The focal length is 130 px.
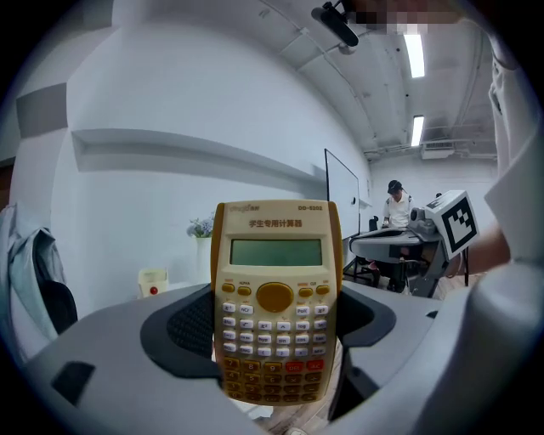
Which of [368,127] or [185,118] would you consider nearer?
[185,118]

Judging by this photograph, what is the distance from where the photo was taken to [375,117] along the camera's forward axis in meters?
1.99

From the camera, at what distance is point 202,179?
70.3cm

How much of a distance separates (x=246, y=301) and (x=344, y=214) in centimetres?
154.7

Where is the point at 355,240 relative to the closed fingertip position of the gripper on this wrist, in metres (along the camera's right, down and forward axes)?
(0.128, -0.015, 0.077)

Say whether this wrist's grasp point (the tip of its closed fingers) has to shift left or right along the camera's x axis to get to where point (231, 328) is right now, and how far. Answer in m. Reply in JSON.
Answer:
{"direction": "left", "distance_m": 0.032}

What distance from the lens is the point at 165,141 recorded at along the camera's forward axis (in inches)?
19.59

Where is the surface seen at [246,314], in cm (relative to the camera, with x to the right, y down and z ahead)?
(-1.4, 5.5, 6.1)

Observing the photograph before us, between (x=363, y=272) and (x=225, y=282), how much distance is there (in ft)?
9.13

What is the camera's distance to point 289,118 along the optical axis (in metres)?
1.01

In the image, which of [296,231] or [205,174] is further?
[205,174]

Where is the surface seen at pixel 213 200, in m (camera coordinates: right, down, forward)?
(-0.365, -0.104, 0.751)

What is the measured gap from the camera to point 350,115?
6.705 feet

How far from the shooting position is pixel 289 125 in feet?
3.29

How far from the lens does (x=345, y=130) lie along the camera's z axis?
223.8 cm

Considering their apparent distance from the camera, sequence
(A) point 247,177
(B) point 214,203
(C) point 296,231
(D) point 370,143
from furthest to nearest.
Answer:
1. (D) point 370,143
2. (A) point 247,177
3. (B) point 214,203
4. (C) point 296,231

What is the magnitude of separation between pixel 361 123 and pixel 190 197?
362.6cm

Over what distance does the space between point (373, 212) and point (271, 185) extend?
4.74m

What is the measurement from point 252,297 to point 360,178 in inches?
142.27

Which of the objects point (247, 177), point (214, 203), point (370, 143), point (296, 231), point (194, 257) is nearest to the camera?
point (296, 231)

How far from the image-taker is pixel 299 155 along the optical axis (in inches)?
42.11

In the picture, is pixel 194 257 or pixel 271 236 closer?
pixel 271 236

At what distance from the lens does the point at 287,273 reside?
0.218 ft

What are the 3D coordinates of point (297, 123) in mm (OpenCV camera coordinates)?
(238, -913, 1080)

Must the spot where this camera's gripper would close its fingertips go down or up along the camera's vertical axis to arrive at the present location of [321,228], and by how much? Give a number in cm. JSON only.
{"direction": "up", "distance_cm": 4.7}

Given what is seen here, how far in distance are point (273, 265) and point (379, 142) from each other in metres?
4.71

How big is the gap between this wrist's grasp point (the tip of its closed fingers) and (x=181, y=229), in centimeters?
72.8
